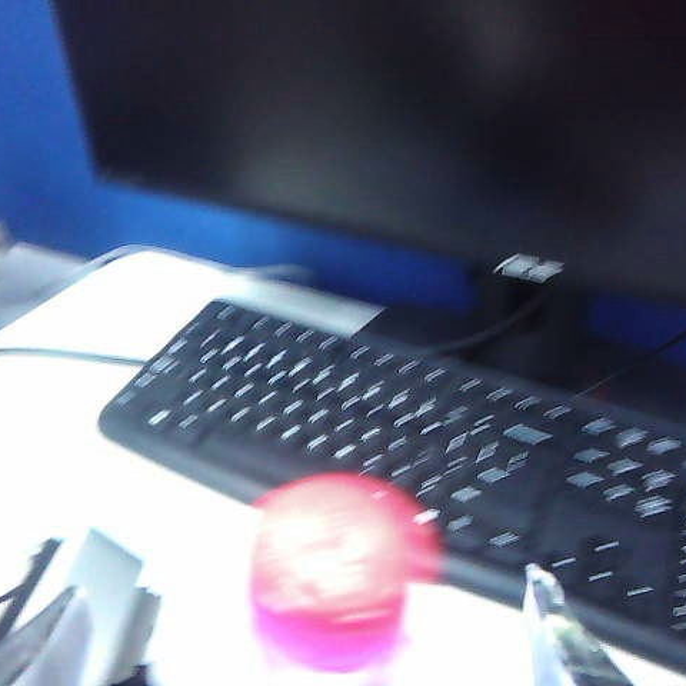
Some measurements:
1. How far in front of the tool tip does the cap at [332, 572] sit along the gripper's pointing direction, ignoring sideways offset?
About 10mm
